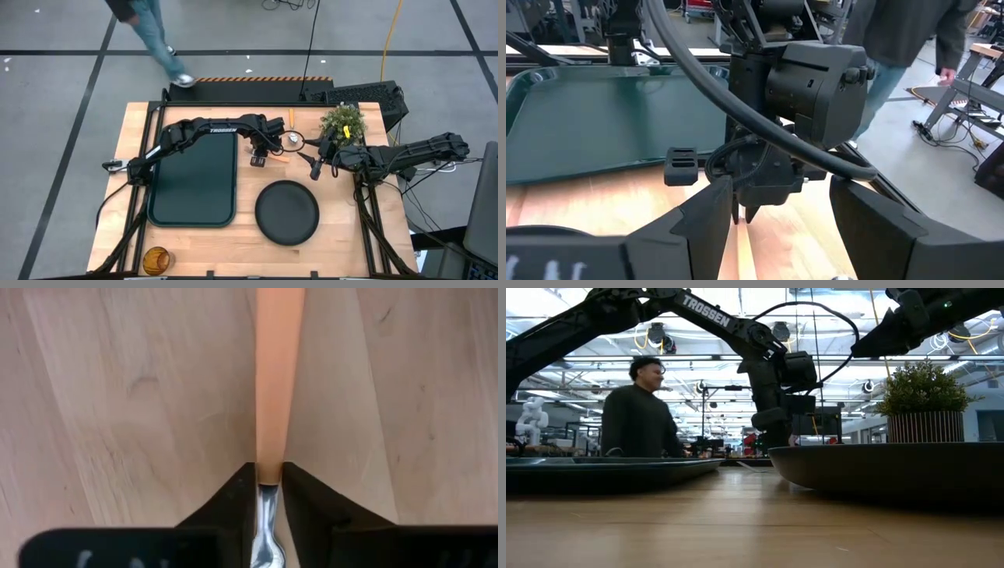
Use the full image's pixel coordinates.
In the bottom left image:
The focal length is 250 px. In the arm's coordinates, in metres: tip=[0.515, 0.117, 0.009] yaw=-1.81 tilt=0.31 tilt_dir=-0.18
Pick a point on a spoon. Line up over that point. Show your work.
Spoon: at (278, 381)
Going straight down, the gripper lands at: (274, 474)
Offset right in the image ≈ 0.000 m
Offset up in the image ≈ 0.038 m
Image right, in the arm's axes = (cos(yaw), sin(yaw)) = (cos(-1.81), sin(-1.81)) = (-0.237, -0.972)
Image up, in the arm's axes = (-sin(yaw), cos(yaw)) = (0.972, -0.237)
Move = offset right × image right + offset up × image up = 0.000 × (-0.237, -0.972) + 0.038 × (0.972, -0.237) = (0.037, -0.009) m
Target = tip + move = (0.515, 0.117) + (0.037, -0.009) = (0.552, 0.108) m
Distance to move = √(0.037² + (-0.009)²) = 0.038 m
Lined up to begin with (within 0.02 m)? 0.038 ≥ 0.02, so no
